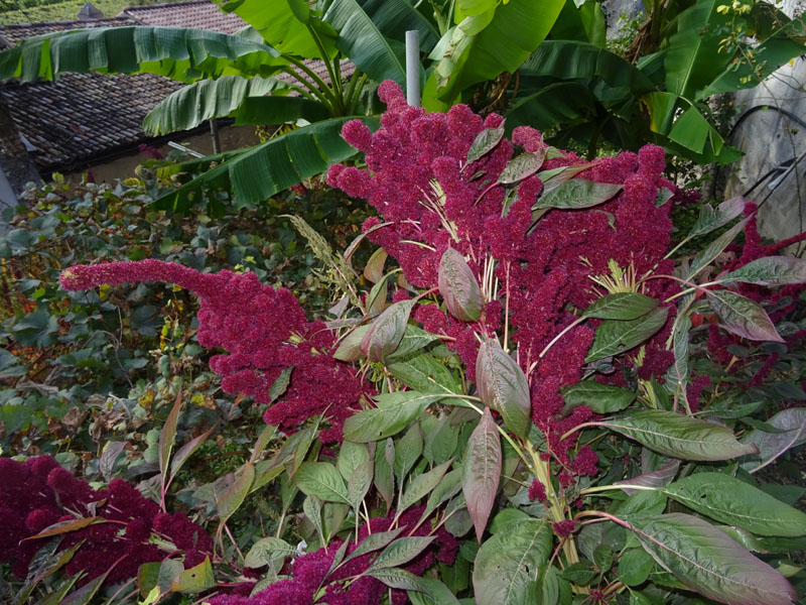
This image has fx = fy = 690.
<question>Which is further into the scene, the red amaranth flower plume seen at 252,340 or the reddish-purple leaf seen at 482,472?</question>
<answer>the red amaranth flower plume</answer>
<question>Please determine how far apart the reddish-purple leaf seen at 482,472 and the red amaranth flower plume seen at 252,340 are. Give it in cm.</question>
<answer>33.3 centimeters</answer>
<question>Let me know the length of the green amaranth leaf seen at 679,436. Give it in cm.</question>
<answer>17.2 centimeters</answer>
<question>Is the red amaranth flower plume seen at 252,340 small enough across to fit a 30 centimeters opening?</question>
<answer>yep</answer>
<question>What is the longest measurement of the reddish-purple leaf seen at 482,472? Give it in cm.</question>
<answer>14.3 centimeters</answer>
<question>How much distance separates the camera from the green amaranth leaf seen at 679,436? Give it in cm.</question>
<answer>75.8 centimeters</answer>
